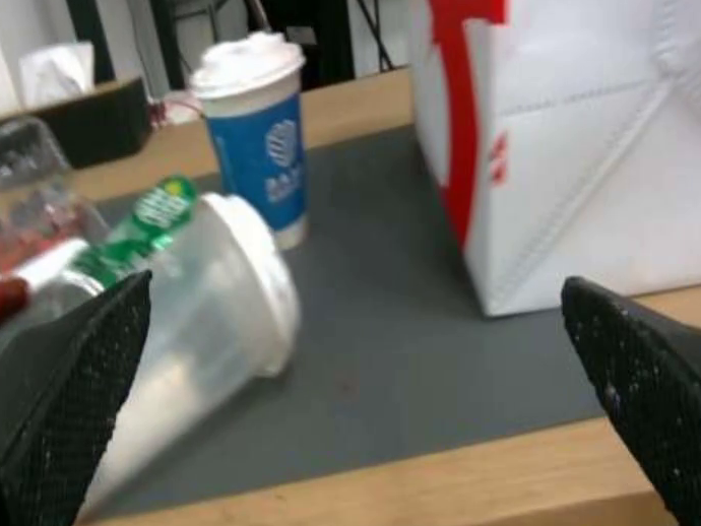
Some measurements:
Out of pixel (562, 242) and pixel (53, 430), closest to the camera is pixel (53, 430).
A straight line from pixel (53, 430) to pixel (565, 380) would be 0.25 m long.
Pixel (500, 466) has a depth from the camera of 0.23 m.
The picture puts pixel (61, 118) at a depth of 0.69 m.
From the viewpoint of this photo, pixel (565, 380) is 0.26 m away.
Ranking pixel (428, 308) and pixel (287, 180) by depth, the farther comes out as pixel (287, 180).
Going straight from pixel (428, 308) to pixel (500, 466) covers 0.11 m.
